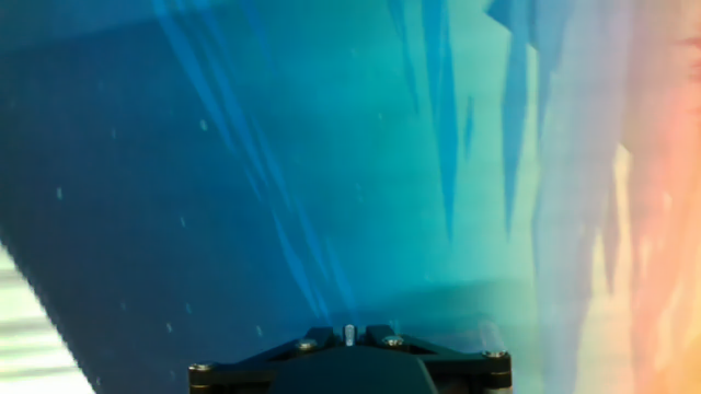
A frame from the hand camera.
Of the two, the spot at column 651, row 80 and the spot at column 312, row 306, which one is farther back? The spot at column 312, row 306 is the farther one.
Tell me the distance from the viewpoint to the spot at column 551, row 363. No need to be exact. Its depth is about 14 inches.
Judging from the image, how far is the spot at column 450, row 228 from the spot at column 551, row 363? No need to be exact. roughly 5 inches
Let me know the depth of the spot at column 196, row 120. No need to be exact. The camera is 10 inches from the spot at column 196, row 120.
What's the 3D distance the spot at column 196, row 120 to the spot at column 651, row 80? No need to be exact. ~9 inches
